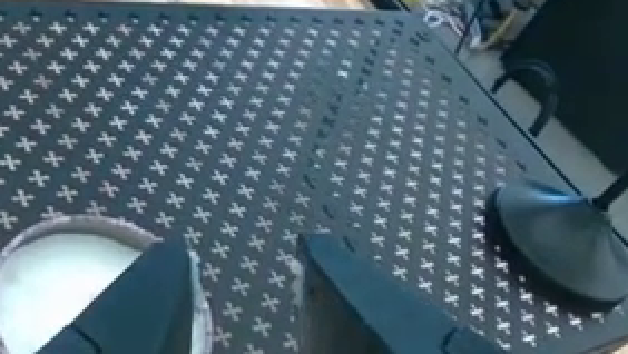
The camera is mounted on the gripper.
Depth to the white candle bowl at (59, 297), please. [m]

0.178 m

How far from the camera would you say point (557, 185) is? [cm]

38.4 cm

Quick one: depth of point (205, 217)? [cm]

26.6 cm

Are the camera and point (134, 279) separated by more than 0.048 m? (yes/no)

yes

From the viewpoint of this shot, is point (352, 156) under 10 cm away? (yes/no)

no

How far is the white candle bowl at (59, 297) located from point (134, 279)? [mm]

105 mm

